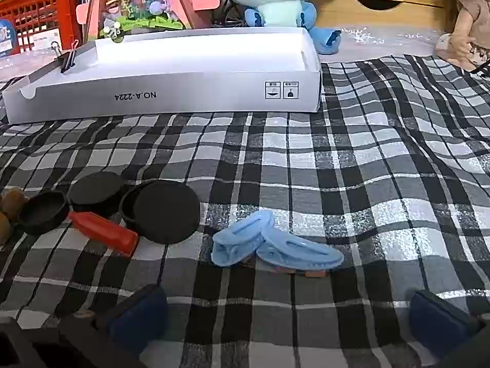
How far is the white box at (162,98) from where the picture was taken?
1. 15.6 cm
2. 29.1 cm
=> 2
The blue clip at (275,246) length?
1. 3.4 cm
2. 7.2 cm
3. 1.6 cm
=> 1
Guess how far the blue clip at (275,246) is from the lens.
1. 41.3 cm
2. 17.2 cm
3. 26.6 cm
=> 2
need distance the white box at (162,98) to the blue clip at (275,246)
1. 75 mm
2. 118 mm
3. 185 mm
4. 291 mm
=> 3
